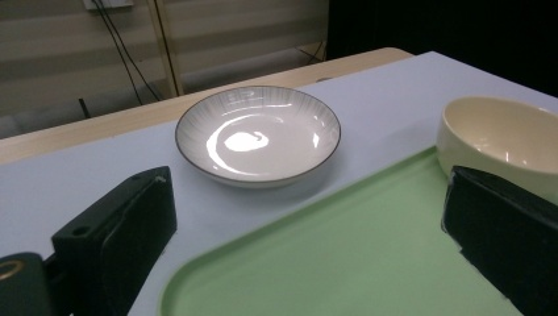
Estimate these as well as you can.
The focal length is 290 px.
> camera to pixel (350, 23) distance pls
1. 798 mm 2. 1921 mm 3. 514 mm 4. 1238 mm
4
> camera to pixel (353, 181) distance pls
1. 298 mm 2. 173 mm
1
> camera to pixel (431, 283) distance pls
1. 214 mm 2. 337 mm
1
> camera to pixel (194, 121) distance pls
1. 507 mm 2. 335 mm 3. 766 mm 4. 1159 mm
2
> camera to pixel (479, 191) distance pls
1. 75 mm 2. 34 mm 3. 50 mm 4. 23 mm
1
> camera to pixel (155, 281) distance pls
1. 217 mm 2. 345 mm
1
